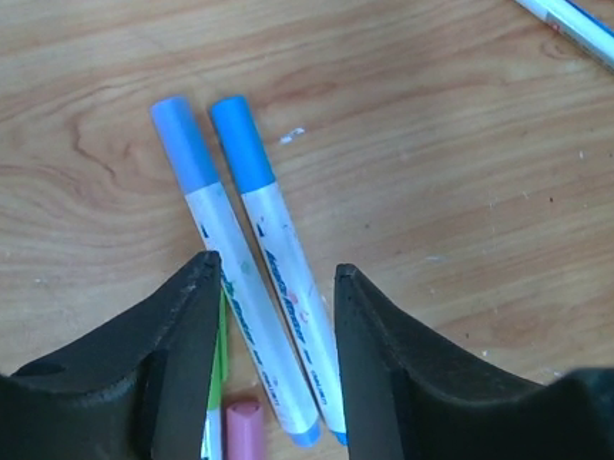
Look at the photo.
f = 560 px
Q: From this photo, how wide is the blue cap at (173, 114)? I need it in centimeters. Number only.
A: 1.3
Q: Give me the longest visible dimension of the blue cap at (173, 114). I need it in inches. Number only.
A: 1.2
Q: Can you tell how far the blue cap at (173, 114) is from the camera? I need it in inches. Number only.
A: 6.9
